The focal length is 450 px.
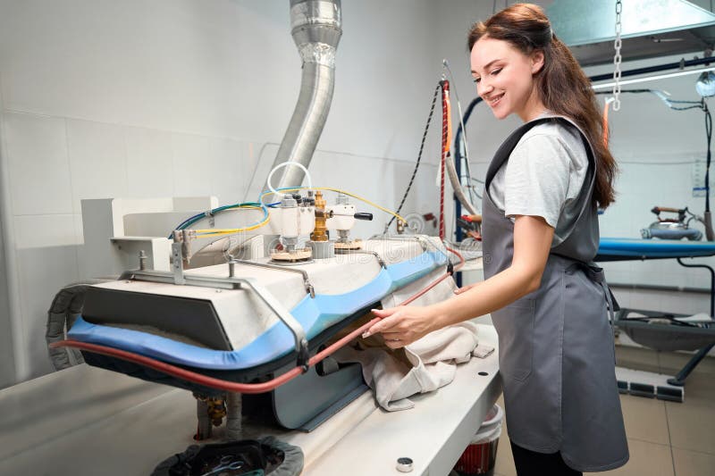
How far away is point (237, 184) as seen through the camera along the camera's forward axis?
5.93 ft

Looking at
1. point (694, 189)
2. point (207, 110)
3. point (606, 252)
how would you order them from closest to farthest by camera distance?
point (207, 110), point (606, 252), point (694, 189)

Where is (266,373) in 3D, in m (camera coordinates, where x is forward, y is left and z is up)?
(0.67, 0.14, -0.20)

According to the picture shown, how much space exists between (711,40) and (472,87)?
1757mm

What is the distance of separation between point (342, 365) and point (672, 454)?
1902 mm

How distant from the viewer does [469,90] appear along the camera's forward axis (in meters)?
3.94

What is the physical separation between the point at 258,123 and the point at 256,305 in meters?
1.39

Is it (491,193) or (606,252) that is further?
(606,252)

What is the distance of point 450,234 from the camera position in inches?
157

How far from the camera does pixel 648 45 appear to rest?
8.46 ft

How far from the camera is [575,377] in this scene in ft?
3.09

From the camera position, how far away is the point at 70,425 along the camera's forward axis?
3.35ft

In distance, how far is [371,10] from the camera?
9.32ft

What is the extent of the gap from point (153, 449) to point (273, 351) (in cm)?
43

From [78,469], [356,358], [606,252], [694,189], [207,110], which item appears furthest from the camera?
[694,189]

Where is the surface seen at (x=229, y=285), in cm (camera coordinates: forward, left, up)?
(71, 20, -8)

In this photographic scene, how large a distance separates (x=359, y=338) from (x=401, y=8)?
115 inches

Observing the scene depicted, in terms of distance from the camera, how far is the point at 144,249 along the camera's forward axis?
0.98 m

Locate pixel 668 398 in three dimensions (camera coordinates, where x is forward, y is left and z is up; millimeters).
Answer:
(2598, -1799, -932)

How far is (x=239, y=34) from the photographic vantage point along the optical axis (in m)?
1.83

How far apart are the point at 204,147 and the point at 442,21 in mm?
3139

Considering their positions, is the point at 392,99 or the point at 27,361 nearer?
the point at 27,361

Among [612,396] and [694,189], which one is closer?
[612,396]
